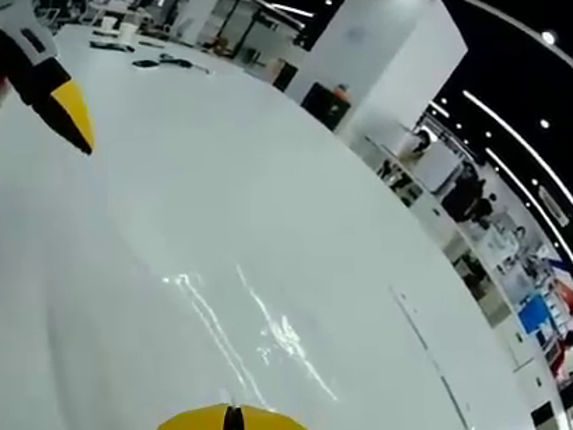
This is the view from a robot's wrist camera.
<question>For this photo, is pixel 282,420 or pixel 363,73 closer to the camera?</question>
<answer>Pixel 282,420</answer>
<question>Which of the two, pixel 163,307 or pixel 342,252, is further from the camera?</question>
<answer>Pixel 342,252</answer>
<question>Is pixel 245,149 or is pixel 392,97 the farther one from the camera?</question>
<answer>Pixel 392,97</answer>
<question>How much distance separates the camera from pixel 83,209 in cm? Roughly is fine. Say it as you would aloud.</question>
<answer>Twenty-three centimetres</answer>
